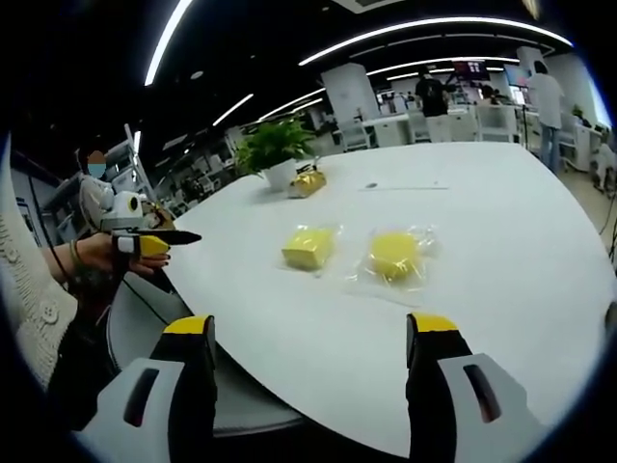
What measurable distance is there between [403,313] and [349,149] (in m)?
3.594

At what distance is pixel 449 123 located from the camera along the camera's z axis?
6.594 ft

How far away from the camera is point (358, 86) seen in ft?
14.803

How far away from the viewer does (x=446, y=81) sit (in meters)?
3.296

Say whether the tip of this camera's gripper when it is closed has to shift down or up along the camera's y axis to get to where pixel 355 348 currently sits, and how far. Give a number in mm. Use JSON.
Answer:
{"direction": "down", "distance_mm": 94}

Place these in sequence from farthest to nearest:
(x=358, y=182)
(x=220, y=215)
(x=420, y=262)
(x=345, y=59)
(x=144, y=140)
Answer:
(x=345, y=59) > (x=144, y=140) > (x=220, y=215) > (x=358, y=182) > (x=420, y=262)

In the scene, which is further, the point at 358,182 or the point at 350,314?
the point at 358,182

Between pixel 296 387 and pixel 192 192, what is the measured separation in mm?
5684

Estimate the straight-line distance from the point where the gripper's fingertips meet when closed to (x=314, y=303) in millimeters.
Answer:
192

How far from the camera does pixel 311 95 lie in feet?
16.031

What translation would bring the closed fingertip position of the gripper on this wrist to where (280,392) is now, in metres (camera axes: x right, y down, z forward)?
(-0.047, 0.146, 0.062)

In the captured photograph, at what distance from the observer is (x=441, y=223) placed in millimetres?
353

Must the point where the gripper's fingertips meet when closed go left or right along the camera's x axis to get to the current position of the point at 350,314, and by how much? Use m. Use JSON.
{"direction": "right", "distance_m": 0.047}

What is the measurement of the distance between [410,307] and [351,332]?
0.086 m

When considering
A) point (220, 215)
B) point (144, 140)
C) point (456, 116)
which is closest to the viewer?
point (220, 215)

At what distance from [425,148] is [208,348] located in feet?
3.581

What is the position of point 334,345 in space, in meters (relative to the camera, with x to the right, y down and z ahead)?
(0.032, 0.151, 0.231)

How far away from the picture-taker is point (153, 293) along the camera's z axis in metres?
0.354

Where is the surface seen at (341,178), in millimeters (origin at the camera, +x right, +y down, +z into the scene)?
(131, -201, 801)

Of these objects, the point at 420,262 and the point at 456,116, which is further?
the point at 456,116

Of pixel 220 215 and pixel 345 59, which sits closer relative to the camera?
pixel 220 215

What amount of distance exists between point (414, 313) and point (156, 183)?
615.3cm

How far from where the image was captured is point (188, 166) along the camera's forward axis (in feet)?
15.987

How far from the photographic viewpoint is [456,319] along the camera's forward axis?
0.186 meters

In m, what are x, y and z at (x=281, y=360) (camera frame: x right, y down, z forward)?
(-0.038, 0.179, 0.233)

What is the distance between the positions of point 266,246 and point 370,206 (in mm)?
292

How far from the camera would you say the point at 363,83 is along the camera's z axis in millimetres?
4458
